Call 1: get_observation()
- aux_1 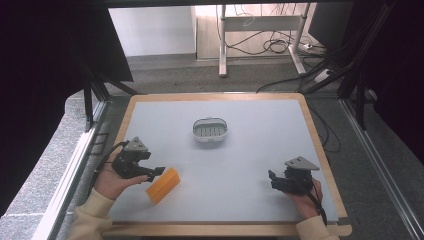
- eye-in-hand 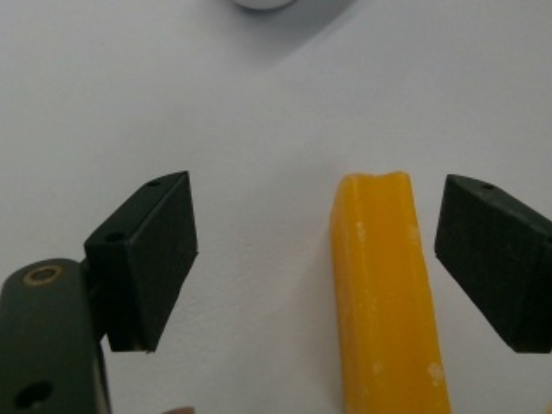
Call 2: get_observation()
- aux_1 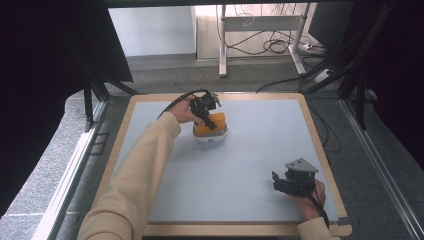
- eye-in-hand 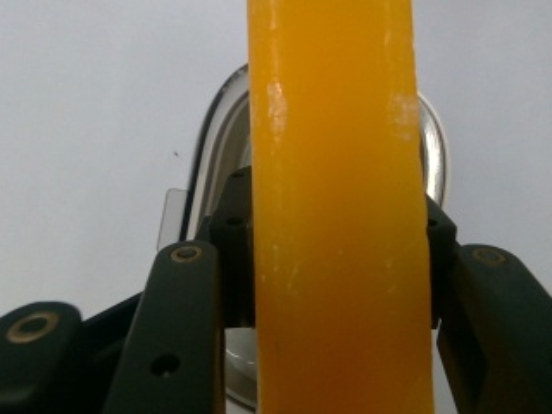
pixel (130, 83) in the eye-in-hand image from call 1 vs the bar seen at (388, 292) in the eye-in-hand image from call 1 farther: pixel (130, 83) in the eye-in-hand image from call 1
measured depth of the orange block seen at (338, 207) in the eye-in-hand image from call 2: 0.073 m
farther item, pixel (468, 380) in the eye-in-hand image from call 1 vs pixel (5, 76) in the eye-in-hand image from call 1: pixel (5, 76) in the eye-in-hand image from call 1
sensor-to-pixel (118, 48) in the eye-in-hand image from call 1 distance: 0.266 m
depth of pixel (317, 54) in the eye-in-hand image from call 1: 0.262 m
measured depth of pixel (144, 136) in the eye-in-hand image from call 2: 0.182 m
